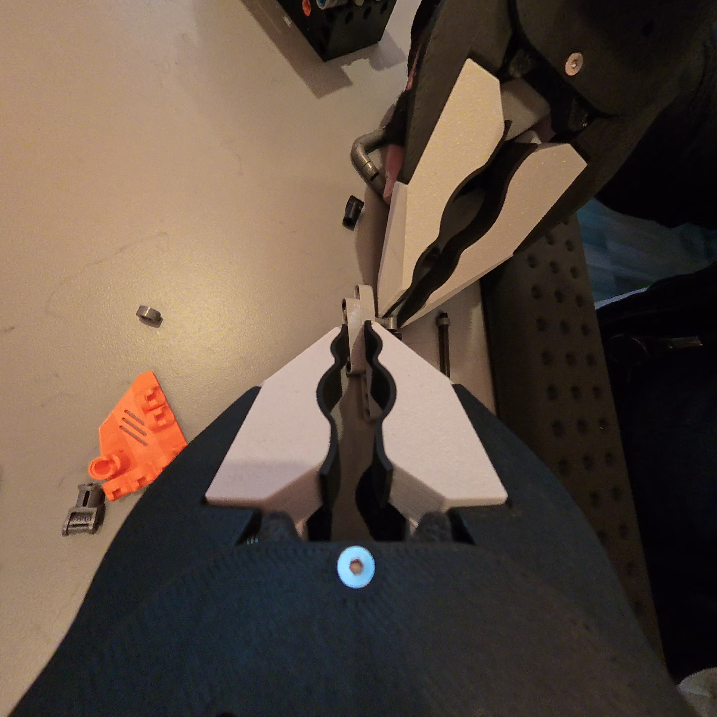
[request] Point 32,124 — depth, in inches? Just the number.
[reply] 4.6
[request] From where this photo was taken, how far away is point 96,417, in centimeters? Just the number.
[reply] 11.0
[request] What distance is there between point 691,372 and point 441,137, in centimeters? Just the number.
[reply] 29.0
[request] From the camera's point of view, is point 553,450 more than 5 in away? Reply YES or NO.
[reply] YES.
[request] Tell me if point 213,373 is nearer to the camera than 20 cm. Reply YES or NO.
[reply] YES.
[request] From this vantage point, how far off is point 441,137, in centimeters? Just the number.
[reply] 11.1
